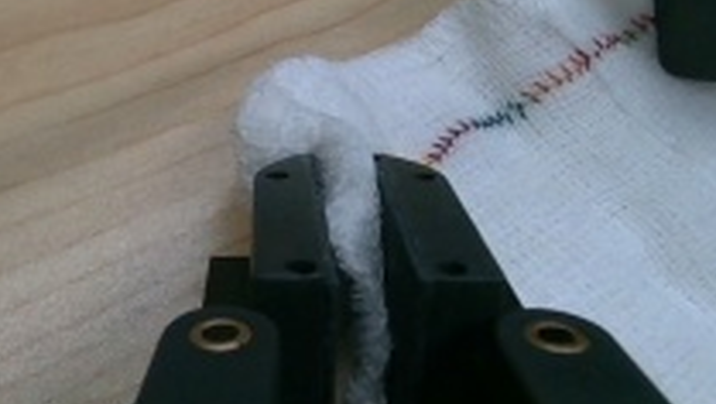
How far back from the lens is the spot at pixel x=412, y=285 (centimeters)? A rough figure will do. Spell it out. Eight centimetres.
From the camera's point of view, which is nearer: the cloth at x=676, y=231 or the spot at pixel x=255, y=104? The spot at pixel x=255, y=104.
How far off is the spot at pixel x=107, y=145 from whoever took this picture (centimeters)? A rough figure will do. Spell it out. Thirteen centimetres.
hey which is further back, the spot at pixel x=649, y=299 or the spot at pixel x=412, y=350 The spot at pixel x=649, y=299.
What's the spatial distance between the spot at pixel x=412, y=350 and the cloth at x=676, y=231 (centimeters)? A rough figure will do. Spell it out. Seven centimetres.
